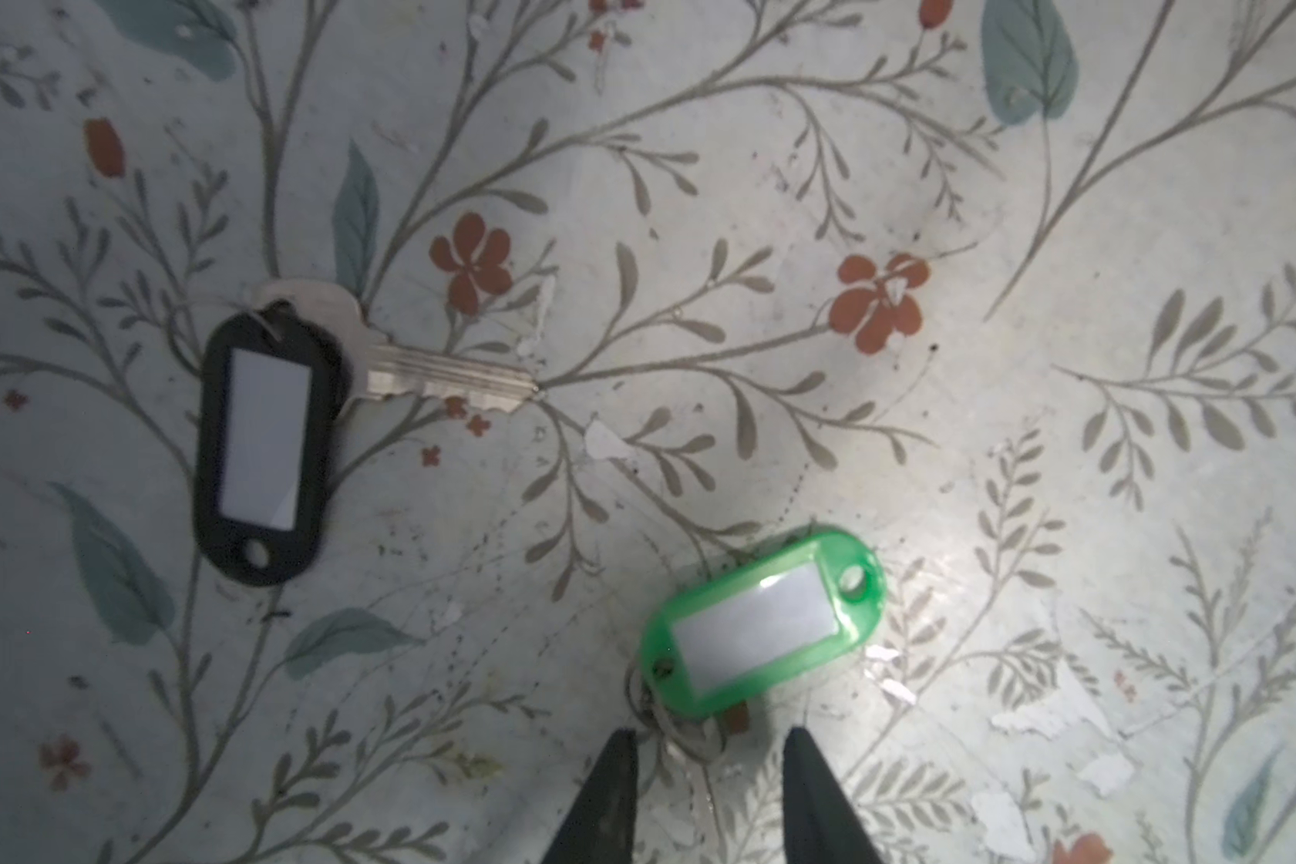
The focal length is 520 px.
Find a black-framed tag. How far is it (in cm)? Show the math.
Location: (276, 383)
Edge pixels: (198, 438), (331, 449)
Span in pixels = √((331 − 198)² + (449 − 438)²) = 133 px
Real span ≈ 2.4 cm
Distance = focal length × real span / span in pixels = 520 × 2.4 / 133 = 9.4 cm
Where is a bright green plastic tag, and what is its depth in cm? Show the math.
Location: (790, 611)
Edge pixels: (644, 678), (883, 572)
Span in pixels = √((883 − 644)² + (678 − 572)²) = 261 px
Real span ≈ 5.0 cm
Distance = focal length × real span / span in pixels = 520 × 5.0 / 261 = 10.0 cm
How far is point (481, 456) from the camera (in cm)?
10.0
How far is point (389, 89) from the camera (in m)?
0.094
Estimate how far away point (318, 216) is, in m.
0.096
